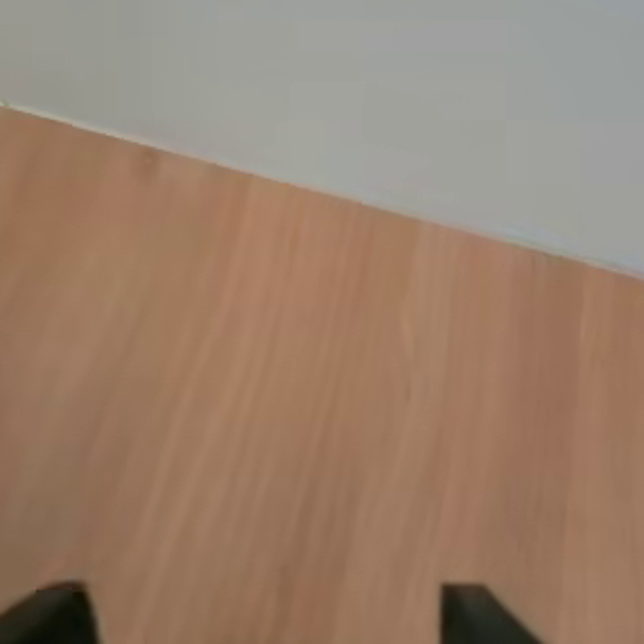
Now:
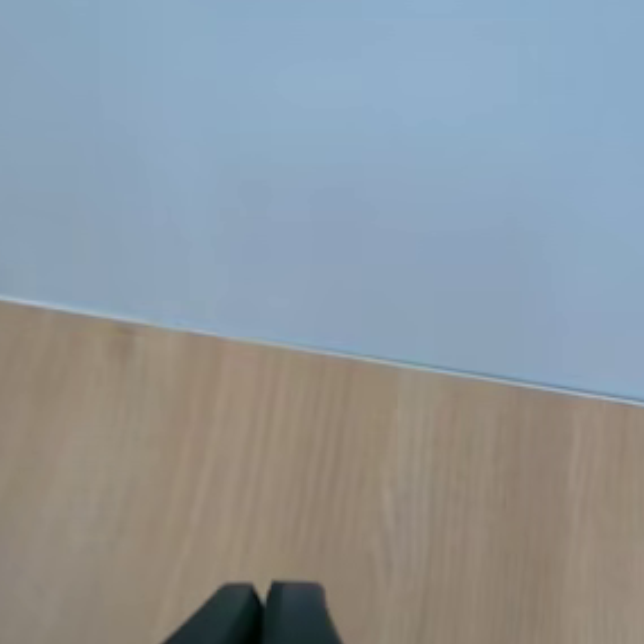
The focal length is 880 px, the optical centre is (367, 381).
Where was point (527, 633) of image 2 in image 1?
[539, 461]
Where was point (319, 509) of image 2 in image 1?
[340, 332]
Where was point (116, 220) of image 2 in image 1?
[176, 11]
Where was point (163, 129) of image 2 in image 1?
out of view
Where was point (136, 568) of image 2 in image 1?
[154, 365]
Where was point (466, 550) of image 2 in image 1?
[482, 383]
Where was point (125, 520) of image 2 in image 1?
[144, 321]
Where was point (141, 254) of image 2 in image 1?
[190, 58]
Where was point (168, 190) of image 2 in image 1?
out of view
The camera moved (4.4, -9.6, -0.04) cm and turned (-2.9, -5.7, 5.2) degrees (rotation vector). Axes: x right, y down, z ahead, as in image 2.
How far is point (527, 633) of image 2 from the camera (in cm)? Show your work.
Same point in image 1: (539, 461)
Lens distortion: small
With the camera's turn undone = (539, 461) rotated by (2.9, 5.7, -5.2) degrees = (636, 397)
Disparity in y = 397 - 633 = -236 px
Pixels from centre = 397 - 381 = 16 px
Depth = (focal length · move down - pixels from centre · move ahead) / disparity = (880 · (-9.6) - 16 · (-0.04)) / (-236) = (-8448 - (-0.64)) / (-236) = -8447.36 / (-236) = 35.8 cm
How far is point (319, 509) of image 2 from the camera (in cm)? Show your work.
Same point in image 1: (340, 332)
Lens distortion: small
With the camera's turn undone = (340, 332) rotated by (2.9, 5.7, -5.2) degrees = (421, 286)
Disparity in y = 286 - 509 = -223 px
Pixels from centre = 286 - 381 = -95 px
Depth = (focal length · move down - pixels from centre · move ahead) / disparity = (880 · (-9.6) - (-95) · (-0.04)) / (-223) = (-8448 - 3.8) / (-223) = -8451.8 / (-223) = 37.9 cm
